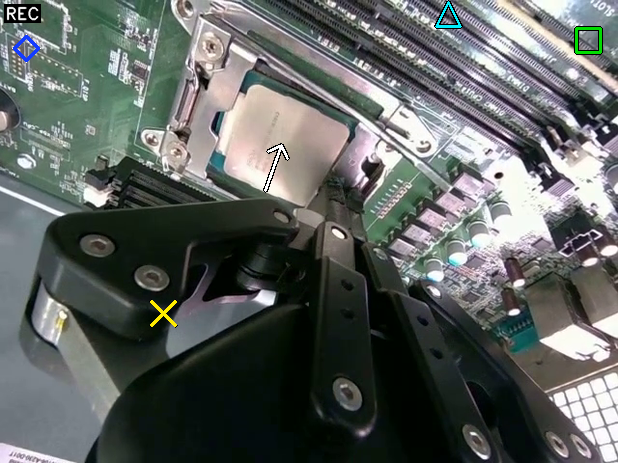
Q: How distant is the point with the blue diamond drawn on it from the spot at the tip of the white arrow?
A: Approx. 101 mm
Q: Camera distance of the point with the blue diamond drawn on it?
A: Approx. 140 mm
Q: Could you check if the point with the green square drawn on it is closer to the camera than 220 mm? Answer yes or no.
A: Yes
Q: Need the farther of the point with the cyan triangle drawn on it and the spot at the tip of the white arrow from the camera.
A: The spot at the tip of the white arrow
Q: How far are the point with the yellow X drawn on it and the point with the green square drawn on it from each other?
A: Approx. 135 mm
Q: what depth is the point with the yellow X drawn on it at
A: Approx. 68 mm
